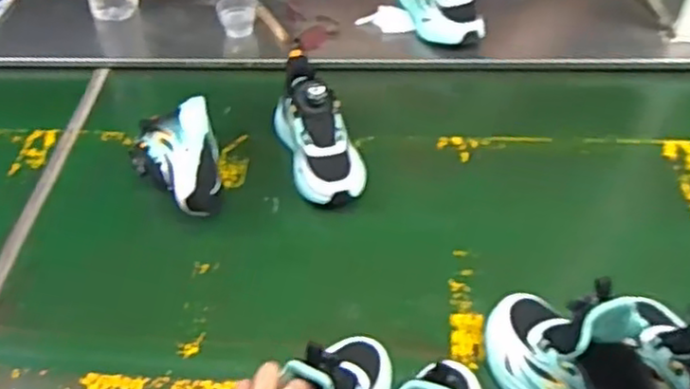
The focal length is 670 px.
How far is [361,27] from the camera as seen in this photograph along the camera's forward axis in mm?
1152

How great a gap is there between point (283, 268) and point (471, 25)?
52.3 centimetres

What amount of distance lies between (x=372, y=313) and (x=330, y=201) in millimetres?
167

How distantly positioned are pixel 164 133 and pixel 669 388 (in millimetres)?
622

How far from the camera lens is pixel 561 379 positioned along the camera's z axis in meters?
0.599

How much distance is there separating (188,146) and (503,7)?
90.7 centimetres

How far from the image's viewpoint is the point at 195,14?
1.277 m

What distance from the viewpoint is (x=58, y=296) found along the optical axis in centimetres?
74.8

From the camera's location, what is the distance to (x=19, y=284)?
733mm

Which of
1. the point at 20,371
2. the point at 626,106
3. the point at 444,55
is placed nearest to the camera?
the point at 20,371

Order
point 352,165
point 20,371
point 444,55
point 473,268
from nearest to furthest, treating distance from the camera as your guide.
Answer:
point 20,371
point 473,268
point 352,165
point 444,55

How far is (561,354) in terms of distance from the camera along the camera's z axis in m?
0.606

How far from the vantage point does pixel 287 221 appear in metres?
0.842

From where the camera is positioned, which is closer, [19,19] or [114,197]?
[114,197]

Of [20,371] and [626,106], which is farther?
[626,106]

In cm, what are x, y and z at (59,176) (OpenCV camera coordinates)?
(-38.9, -2.4, 87.0)

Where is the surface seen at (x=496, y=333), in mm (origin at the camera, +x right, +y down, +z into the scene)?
(149, 142, 686)

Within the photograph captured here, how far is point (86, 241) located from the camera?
778mm

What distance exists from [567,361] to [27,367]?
531 millimetres

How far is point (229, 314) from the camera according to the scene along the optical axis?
0.722m

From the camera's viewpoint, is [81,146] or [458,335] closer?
[458,335]

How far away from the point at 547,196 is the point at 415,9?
421 mm

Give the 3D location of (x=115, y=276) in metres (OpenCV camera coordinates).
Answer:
(-0.286, 0.102, 0.792)
